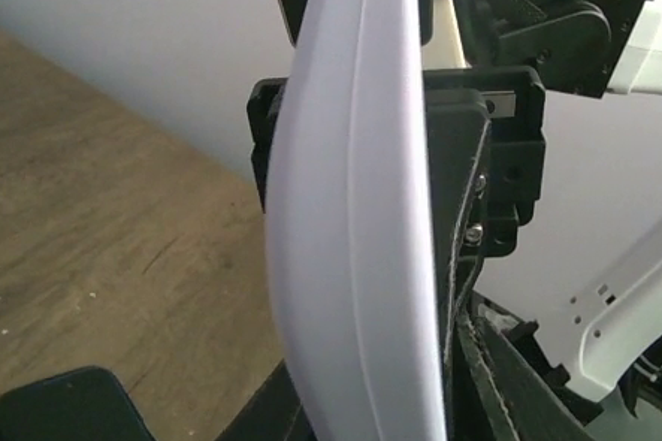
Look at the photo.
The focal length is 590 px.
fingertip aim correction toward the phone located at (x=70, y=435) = 19.8 centimeters to the left and 23.7 centimeters down
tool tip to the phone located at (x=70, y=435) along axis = 17.0 centimeters
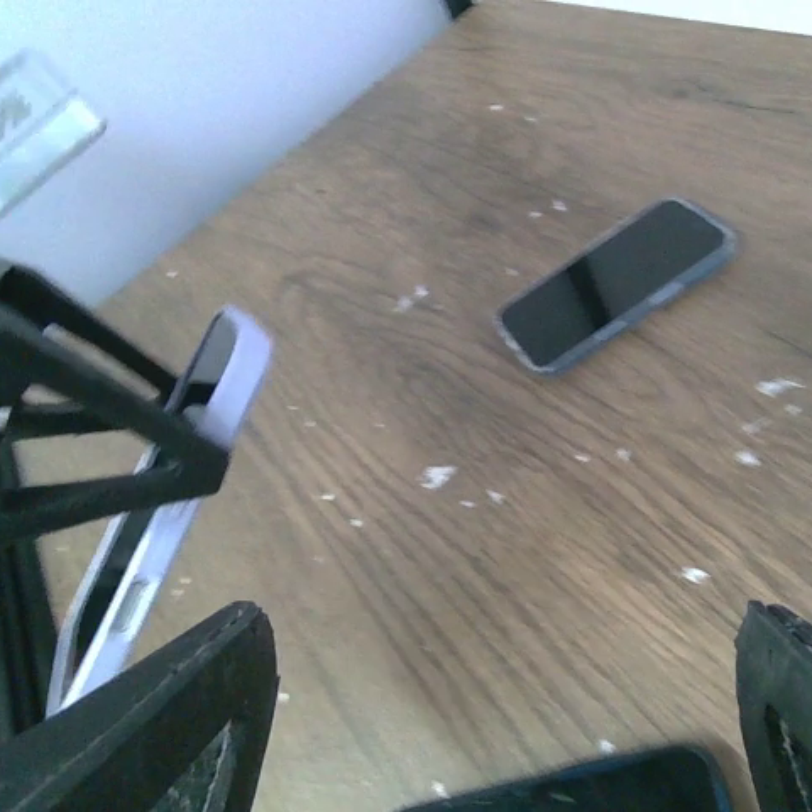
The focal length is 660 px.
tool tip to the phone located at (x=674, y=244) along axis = 35.4 centimeters
